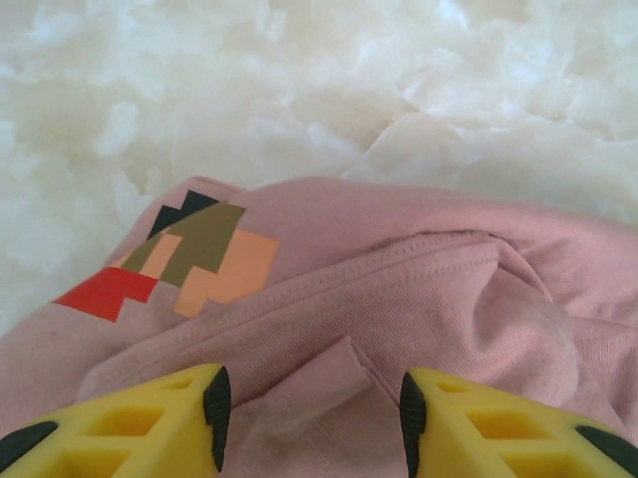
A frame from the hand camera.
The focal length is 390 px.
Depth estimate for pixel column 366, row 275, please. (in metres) Depth: 0.103 metres.
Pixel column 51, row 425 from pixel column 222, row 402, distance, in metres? Best guess: 0.034 metres.
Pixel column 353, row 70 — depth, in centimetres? Depth: 17.3 centimetres.
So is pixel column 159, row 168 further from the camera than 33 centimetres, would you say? No
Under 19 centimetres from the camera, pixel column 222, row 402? Yes
